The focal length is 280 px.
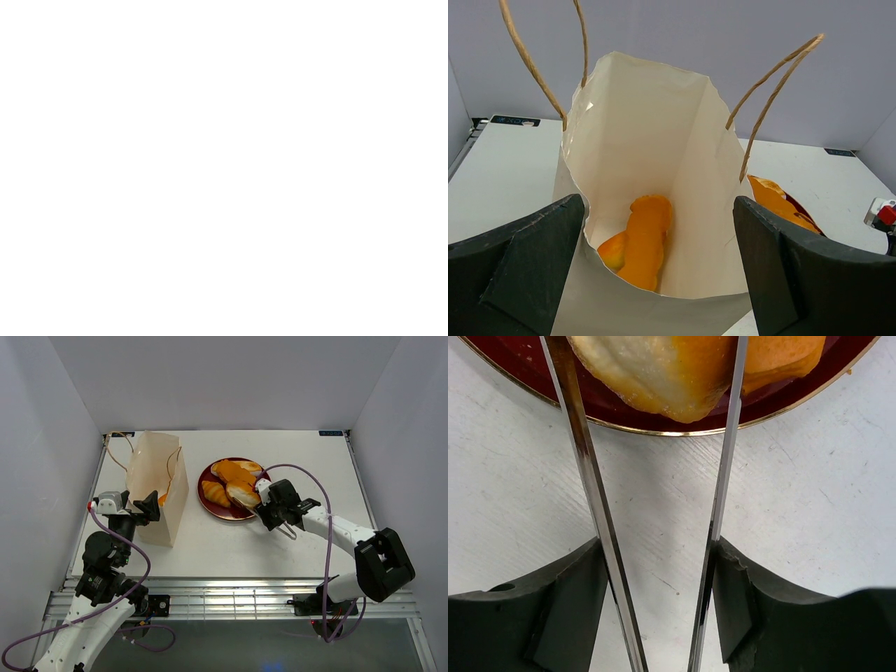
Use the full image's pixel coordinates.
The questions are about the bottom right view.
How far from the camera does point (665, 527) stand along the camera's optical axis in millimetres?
204

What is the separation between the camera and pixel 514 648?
61mm

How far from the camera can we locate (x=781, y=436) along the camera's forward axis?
0.19 metres

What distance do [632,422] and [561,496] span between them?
73 millimetres

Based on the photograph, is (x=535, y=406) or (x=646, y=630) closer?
(x=535, y=406)

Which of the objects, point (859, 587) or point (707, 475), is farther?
point (859, 587)

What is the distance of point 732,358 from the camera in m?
0.11

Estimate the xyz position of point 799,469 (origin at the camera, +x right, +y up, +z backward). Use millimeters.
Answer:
(95, 29, -202)

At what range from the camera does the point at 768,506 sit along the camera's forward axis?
208 millimetres

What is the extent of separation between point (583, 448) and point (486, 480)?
10.8cm

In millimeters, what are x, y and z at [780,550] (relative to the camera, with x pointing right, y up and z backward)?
(86, -34, -219)

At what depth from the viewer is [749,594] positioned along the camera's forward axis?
0.07 metres

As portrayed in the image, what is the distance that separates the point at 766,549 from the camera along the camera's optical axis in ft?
0.71

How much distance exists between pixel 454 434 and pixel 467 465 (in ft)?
0.07

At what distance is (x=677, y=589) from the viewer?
21.9 cm

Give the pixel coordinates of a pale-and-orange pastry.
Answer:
[664, 371]

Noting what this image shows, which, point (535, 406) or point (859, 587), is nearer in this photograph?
point (535, 406)

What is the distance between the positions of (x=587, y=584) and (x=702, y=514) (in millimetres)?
116
